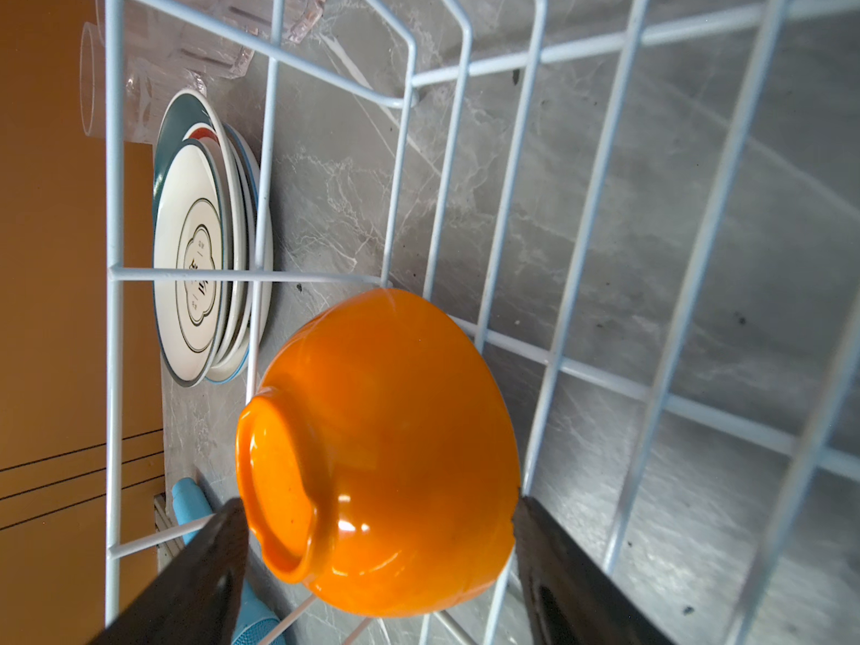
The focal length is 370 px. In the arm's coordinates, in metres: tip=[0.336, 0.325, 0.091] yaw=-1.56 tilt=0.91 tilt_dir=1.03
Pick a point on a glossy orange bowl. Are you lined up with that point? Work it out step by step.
Glossy orange bowl: pixel (379, 470)
Going straight down, the gripper lands at: (395, 505)
Offset right in the picture ≈ -0.005 m
Offset up in the picture ≈ 0.008 m
Picture right, in the arm's axes = (cos(yaw), sin(yaw)) = (cos(-1.56), sin(-1.56)) = (0.011, -1.000)
Picture up, in the arm's axes = (-sin(yaw), cos(yaw)) = (1.000, 0.011)
Move = offset right * picture right + offset up * picture up = -0.005 * (0.011, -1.000) + 0.008 * (1.000, 0.011) = (0.008, 0.005) m
New position = tip + move = (0.336, 0.325) + (0.008, 0.005) = (0.344, 0.330) m
Distance to move = sqrt(0.008^2 + 0.005^2) = 0.009 m
Lined up (within 0.02 m)? 0.009 < 0.02, so yes
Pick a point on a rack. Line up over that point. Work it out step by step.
Rack: pixel (781, 9)
Going straight down, the gripper lands at: (395, 505)
Offset right in the picture ≈ 0.067 m
Offset up in the picture ≈ 0.118 m
Picture right, in the arm's axes = (cos(yaw), sin(yaw)) = (cos(-1.56), sin(-1.56)) = (0.011, -1.000)
Picture up, in the arm's axes = (-sin(yaw), cos(yaw)) = (1.000, 0.011)
Move = offset right * picture right + offset up * picture up = 0.067 * (0.011, -1.000) + 0.118 * (1.000, 0.011) = (0.119, -0.066) m
New position = tip + move = (0.336, 0.325) + (0.119, -0.066) = (0.455, 0.259) m
Distance to move = sqrt(0.119^2 + (-0.066)^2) = 0.136 m
Lined up before moving (within 0.02 m)? 0.136 >= 0.02, so no
